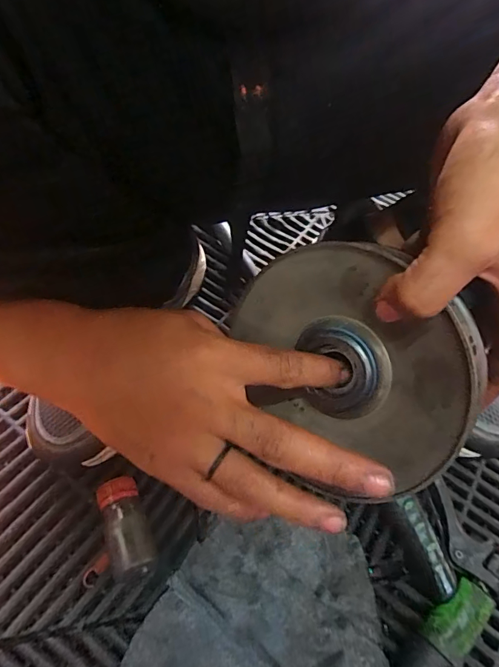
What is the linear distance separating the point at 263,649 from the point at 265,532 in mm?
75

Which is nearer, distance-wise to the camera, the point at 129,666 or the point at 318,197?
the point at 129,666

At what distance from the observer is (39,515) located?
0.36 meters

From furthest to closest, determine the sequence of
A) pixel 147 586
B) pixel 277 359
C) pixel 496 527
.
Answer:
pixel 496 527 > pixel 147 586 > pixel 277 359

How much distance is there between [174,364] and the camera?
0.21m

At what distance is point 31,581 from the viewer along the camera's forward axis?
33.7 centimetres

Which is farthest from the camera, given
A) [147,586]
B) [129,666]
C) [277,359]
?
[147,586]

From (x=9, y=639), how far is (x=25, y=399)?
18.7 cm

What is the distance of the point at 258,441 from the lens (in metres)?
0.19

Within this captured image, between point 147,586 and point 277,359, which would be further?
point 147,586

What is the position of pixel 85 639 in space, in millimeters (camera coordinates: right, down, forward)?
(-122, 224, 325)

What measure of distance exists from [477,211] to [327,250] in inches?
3.01

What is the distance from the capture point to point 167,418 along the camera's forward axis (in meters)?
0.21

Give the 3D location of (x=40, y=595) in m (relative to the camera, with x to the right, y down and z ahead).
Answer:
(-0.160, 0.199, 0.334)

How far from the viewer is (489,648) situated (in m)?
0.35

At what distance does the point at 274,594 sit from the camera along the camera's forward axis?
338 mm

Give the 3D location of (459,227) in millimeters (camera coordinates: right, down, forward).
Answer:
(84, -43, 175)

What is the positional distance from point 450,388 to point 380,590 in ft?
0.80

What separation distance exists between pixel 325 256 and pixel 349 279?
18 mm

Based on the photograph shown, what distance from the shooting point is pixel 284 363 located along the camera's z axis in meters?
0.22

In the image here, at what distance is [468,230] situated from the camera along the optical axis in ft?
0.57

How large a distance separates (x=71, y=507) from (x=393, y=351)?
302mm

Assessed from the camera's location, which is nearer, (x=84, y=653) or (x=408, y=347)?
(x=408, y=347)
